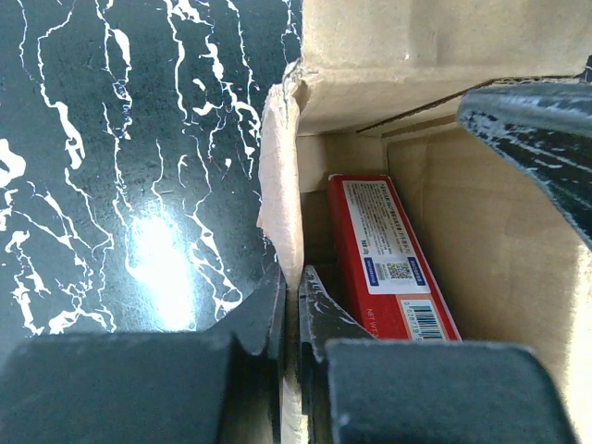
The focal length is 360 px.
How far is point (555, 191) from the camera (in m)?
0.087
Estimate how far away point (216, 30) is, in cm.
29.4
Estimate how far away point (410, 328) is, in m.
0.190
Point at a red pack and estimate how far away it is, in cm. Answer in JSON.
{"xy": [395, 298], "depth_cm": 20.3}
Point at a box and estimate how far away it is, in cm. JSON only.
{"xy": [393, 64], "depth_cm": 10.5}
